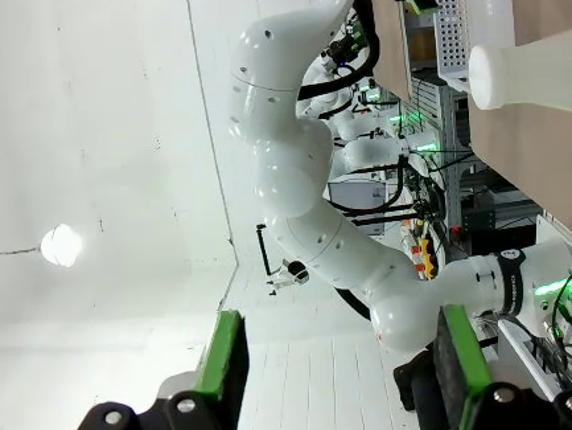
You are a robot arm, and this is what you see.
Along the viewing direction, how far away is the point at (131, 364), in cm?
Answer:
354.4
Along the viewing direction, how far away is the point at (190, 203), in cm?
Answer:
495.1
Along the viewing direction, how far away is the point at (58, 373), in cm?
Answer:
345.0
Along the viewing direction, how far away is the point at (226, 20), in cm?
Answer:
422.0
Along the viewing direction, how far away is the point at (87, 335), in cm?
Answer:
399.5
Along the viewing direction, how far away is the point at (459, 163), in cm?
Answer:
183.2
